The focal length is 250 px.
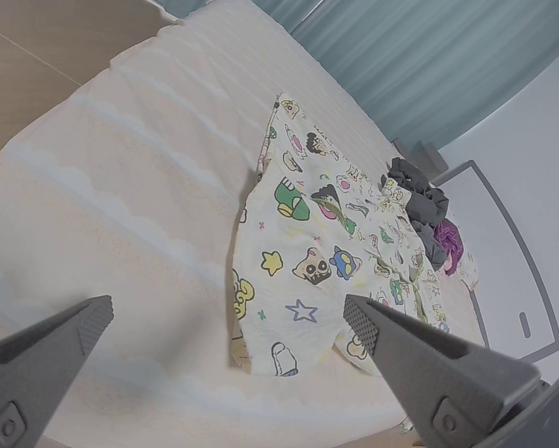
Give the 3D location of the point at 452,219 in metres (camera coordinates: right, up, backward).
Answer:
(1.125, -0.012, -1.525)

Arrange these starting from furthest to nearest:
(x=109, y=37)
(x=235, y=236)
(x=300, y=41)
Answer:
(x=300, y=41) > (x=109, y=37) > (x=235, y=236)

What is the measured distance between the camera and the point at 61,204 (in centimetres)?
10.9

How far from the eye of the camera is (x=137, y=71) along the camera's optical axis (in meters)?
0.206

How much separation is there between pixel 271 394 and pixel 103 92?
0.275 metres

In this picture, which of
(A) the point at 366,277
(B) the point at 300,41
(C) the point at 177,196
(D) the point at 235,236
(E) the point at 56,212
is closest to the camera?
(E) the point at 56,212

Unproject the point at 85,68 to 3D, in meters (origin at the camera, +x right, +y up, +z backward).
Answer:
(-0.653, 0.520, -0.590)

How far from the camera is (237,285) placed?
17.8cm

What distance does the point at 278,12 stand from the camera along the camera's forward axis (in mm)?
1174

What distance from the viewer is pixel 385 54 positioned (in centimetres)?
139.7

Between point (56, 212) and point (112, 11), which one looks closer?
point (56, 212)

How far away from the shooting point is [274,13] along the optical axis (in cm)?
117.5

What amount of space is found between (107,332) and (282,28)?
1413 mm

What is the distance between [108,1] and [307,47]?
122.8 cm

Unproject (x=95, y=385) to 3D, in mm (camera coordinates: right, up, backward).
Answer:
(-83, -84, -94)

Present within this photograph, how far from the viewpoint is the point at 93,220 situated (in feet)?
0.397

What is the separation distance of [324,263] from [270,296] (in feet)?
0.260

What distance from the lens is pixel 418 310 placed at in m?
0.478

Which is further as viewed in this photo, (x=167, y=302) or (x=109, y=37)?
(x=109, y=37)

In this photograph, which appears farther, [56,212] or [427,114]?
[427,114]

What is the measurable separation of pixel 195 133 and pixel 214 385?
20.9cm

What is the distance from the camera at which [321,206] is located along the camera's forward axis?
12.17 inches

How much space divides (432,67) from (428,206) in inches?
54.76
